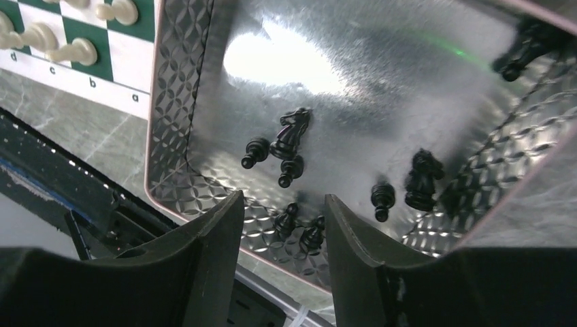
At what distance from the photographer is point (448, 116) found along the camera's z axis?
6.31 inches

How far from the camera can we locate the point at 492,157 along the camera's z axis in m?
0.149

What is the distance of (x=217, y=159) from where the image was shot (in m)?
0.220

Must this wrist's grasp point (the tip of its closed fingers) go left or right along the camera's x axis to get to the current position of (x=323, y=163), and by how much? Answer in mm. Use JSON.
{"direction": "right", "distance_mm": 25}

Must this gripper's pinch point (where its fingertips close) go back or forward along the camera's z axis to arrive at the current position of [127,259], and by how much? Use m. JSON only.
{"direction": "back", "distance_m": 0.086}

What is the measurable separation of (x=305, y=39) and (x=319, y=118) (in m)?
0.046

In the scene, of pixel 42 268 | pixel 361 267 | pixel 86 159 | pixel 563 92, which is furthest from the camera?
pixel 86 159

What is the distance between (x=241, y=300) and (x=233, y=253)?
19.3cm

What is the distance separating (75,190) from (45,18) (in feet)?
0.532

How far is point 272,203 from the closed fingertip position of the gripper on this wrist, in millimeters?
78

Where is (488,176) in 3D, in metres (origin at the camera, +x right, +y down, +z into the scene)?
(0.096, 0.007, 0.144)

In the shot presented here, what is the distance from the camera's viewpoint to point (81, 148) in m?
0.261

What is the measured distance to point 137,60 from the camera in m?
0.200

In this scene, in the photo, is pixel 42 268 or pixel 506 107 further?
pixel 506 107

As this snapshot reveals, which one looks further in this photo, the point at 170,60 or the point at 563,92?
the point at 170,60

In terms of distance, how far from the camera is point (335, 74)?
0.167 meters

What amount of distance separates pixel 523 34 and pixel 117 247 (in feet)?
1.205

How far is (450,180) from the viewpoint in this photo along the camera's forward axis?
0.577 ft

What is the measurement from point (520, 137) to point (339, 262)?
107 millimetres

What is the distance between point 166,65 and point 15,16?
0.159 meters

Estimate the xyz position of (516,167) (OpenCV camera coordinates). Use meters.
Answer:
(0.097, 0.003, 0.127)

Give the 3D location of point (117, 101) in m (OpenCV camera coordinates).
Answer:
(-0.134, -0.046, 0.222)

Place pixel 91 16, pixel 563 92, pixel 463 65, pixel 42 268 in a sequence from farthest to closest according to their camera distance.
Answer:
1. pixel 91 16
2. pixel 463 65
3. pixel 563 92
4. pixel 42 268

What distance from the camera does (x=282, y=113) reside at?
18.8 centimetres

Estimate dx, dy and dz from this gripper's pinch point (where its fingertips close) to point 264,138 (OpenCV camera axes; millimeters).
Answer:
(-14, -35, 51)

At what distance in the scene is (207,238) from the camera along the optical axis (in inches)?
3.47

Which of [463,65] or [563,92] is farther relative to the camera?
[463,65]
